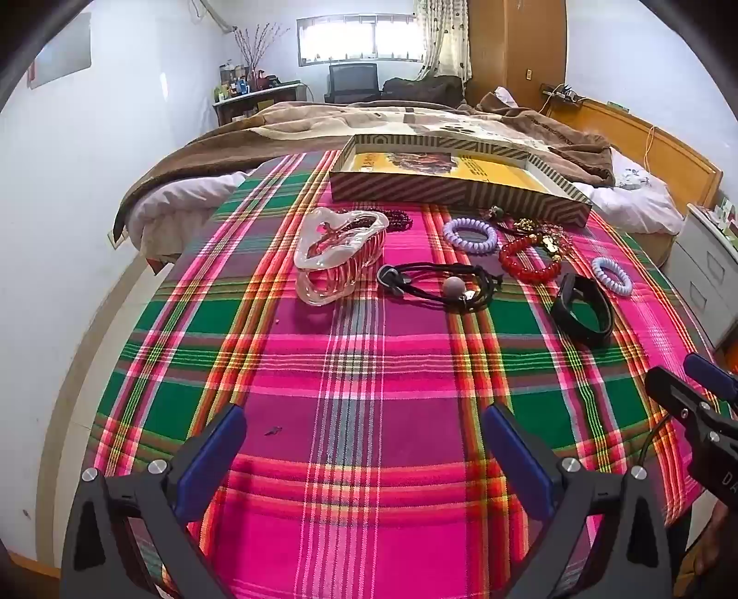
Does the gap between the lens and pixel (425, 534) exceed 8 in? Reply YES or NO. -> NO.
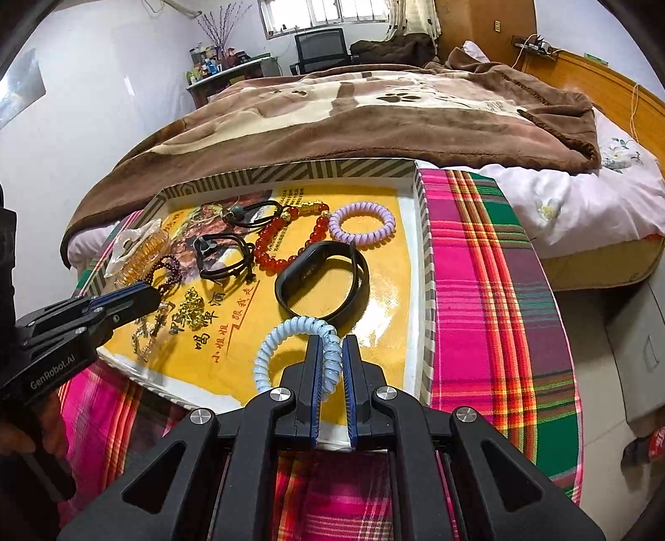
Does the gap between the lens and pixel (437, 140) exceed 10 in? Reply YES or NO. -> YES.
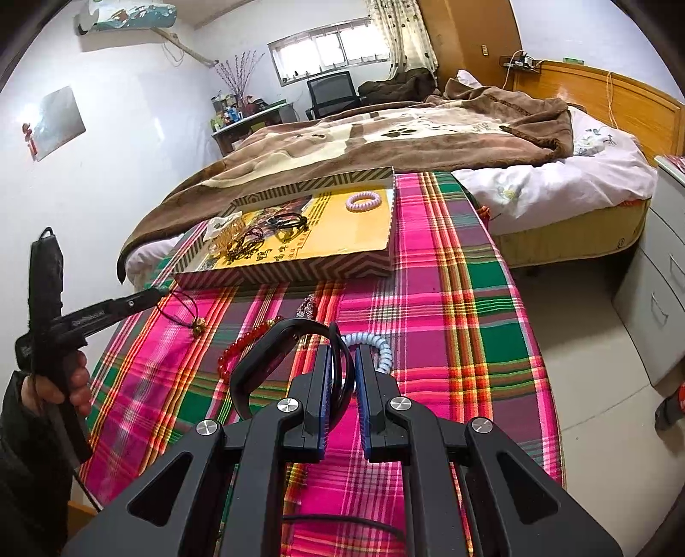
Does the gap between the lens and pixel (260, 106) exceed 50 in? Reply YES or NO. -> YES.
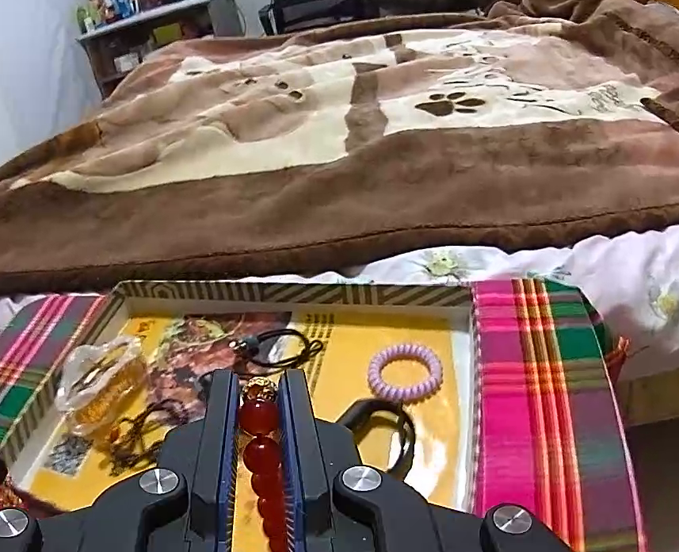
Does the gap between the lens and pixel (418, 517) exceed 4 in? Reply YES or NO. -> NO.
